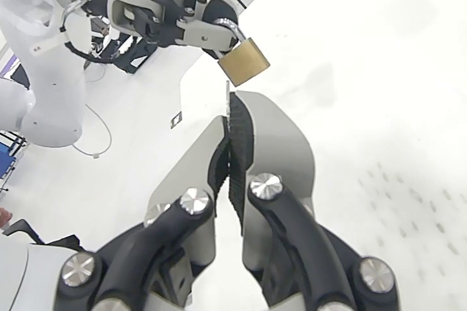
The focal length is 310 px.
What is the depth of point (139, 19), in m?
0.28
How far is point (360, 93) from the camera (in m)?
0.31
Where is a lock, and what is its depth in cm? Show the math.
Pixel: (245, 60)
Endpoints: (226, 75), (260, 51)
Apparent size = sqrt((260 - 226)^2 + (75 - 51)^2) = 42 px
Actual size ≈ 3.8 cm
Distance = focal length * actual size / apparent size = 310 * 3.8 / 42 = 28.0 cm
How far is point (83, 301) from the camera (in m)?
0.06
